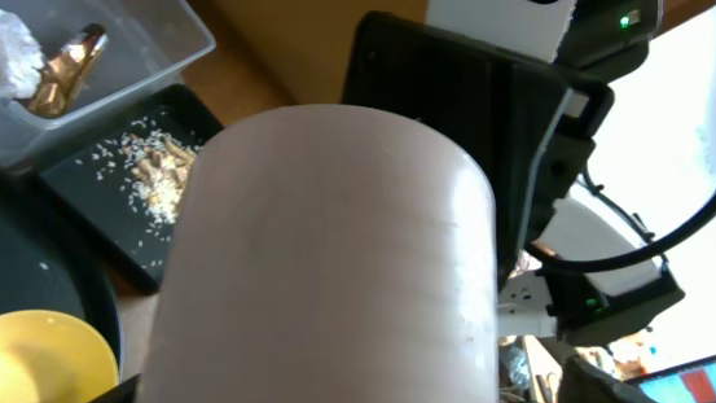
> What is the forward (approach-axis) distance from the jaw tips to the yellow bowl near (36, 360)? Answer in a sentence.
The along-axis distance from the fingertips to the yellow bowl near (36, 360) works out to 20 centimetres.
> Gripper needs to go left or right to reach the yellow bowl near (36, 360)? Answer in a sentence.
The yellow bowl near (36, 360) is positioned to the gripper's left.
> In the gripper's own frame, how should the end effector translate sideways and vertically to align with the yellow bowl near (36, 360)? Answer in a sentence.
It's 28 centimetres to the left and 18 centimetres down in the gripper's frame.
